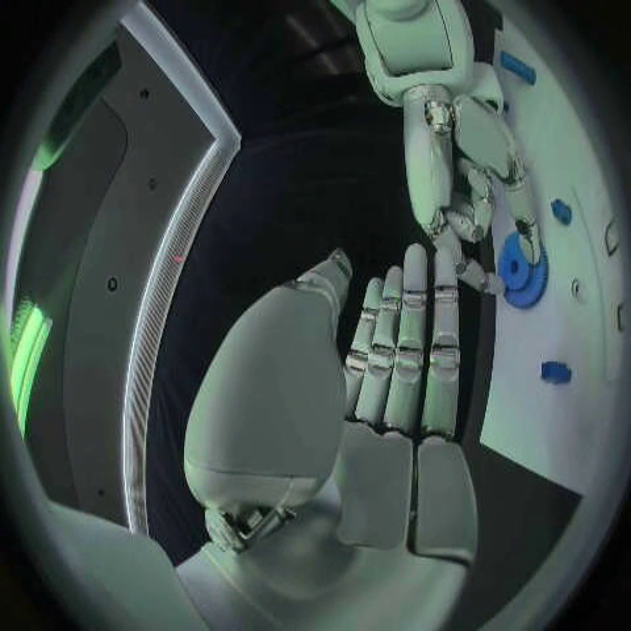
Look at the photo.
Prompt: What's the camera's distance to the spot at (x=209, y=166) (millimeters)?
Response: Looks like 1232 millimeters.

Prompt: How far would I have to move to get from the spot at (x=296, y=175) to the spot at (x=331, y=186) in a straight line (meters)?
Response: My estimate is 0.275 meters.

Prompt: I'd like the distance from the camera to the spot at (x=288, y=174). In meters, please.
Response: That's 0.978 meters.

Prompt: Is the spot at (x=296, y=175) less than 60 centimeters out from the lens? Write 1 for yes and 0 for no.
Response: 0

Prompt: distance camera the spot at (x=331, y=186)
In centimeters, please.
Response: Roughly 82.4 centimeters.

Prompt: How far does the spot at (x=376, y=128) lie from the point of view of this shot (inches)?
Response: Maybe 32.8 inches.

